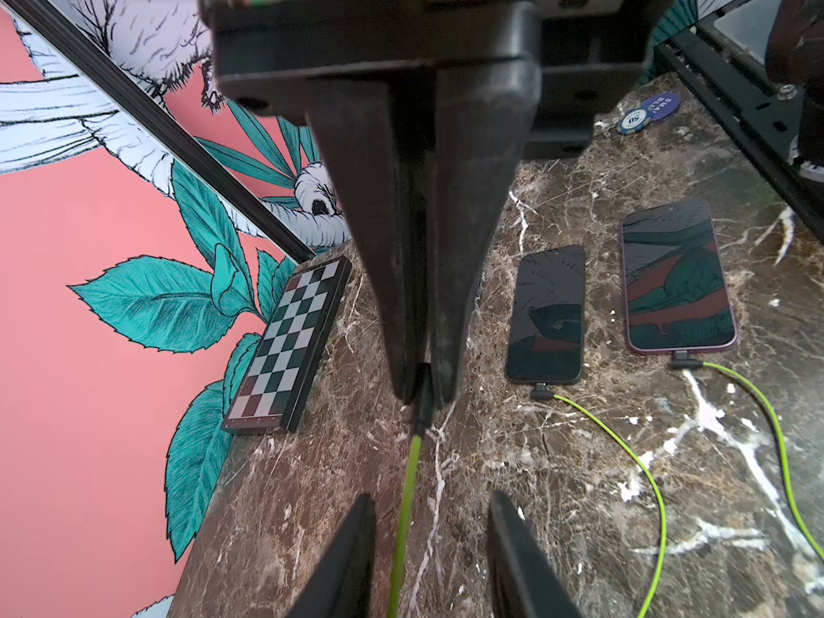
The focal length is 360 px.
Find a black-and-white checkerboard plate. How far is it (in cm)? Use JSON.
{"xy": [267, 405], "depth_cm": 50.1}
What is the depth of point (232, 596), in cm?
39.1
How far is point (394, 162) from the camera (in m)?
0.075
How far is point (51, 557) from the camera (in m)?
0.392
